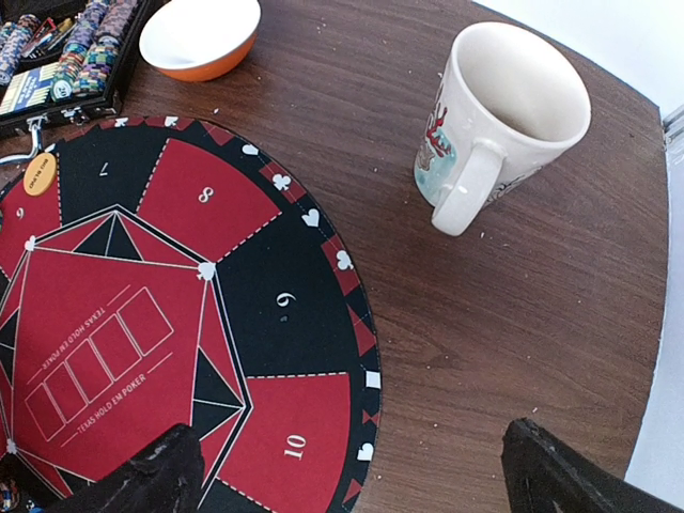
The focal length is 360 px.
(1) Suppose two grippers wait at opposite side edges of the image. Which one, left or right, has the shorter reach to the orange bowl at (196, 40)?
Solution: Left
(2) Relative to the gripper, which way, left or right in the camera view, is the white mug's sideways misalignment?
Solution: Right
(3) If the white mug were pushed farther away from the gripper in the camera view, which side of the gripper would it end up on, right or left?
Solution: Right
